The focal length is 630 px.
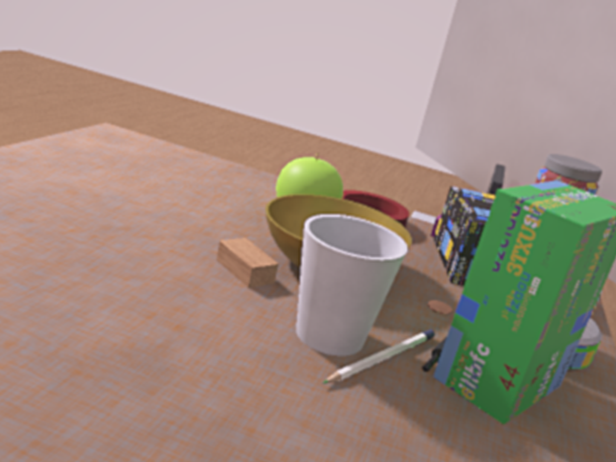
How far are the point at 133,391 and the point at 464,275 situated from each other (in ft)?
1.321

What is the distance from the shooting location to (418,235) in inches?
32.30

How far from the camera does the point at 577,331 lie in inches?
19.96

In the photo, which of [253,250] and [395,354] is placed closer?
[395,354]

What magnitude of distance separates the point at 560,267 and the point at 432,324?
0.628 ft

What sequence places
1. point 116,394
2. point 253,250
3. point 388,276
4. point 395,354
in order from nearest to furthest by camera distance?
point 116,394
point 388,276
point 395,354
point 253,250

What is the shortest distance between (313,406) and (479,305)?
0.146 meters

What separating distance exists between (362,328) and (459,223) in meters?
0.257

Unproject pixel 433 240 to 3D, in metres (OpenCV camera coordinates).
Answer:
(0.163, 0.012, 0.813)

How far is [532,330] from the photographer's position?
0.447 meters

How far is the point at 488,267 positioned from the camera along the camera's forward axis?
0.465m

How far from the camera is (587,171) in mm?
712

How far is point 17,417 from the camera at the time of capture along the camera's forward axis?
1.233ft

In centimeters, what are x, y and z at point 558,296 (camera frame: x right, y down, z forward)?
(17.4, 4.5, 43.5)

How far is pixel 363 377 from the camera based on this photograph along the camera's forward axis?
0.492 meters

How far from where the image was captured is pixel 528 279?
444mm
